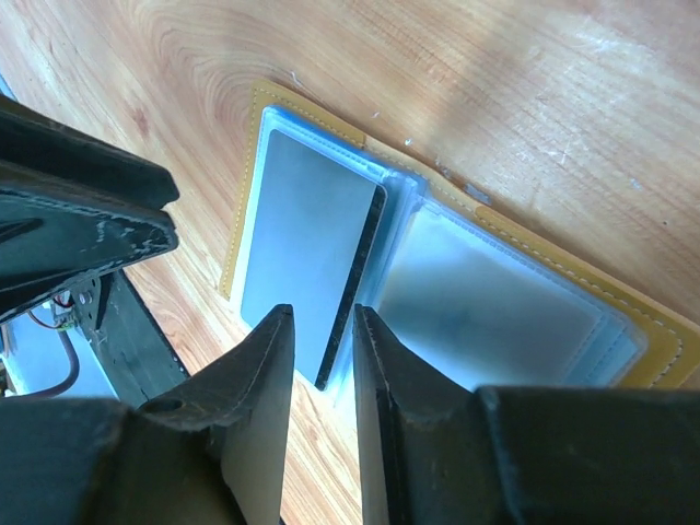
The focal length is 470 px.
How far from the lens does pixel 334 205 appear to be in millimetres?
156

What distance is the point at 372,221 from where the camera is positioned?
0.482 ft

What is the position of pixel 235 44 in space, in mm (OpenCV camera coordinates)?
(-45, -86, 182)

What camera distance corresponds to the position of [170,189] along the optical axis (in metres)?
0.149

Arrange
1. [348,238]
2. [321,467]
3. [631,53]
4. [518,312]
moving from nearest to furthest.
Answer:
[631,53] < [518,312] < [348,238] < [321,467]

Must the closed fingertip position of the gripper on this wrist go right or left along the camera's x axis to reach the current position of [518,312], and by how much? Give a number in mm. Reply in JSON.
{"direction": "right", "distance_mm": 60}

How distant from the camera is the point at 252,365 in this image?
92 millimetres

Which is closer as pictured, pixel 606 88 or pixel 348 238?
pixel 606 88

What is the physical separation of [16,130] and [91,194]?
27mm

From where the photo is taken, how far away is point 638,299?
0.110 metres

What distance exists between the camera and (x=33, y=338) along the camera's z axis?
54.8 cm

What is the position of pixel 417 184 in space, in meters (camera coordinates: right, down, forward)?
(0.019, -0.023, 0.137)

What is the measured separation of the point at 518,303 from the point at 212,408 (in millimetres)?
89

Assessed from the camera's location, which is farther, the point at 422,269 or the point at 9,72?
the point at 9,72

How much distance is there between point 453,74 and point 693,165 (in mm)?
60

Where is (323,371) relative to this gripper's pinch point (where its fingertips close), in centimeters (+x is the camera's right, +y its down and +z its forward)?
(0.4, 2.4, 3.1)

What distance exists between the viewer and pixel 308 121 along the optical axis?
0.164 metres

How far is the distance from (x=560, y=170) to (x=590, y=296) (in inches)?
1.24

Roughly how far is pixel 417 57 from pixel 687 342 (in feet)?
0.319

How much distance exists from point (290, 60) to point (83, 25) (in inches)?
7.24

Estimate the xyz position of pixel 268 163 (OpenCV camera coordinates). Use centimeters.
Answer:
(-3.1, -3.7, 17.4)

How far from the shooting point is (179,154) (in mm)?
230

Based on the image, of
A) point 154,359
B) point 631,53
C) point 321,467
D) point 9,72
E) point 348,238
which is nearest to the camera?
point 631,53

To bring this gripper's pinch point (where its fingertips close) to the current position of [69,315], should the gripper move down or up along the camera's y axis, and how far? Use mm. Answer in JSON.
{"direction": "down", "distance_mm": 29}

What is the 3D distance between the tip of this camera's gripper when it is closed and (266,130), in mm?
72

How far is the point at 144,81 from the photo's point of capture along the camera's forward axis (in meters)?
0.236
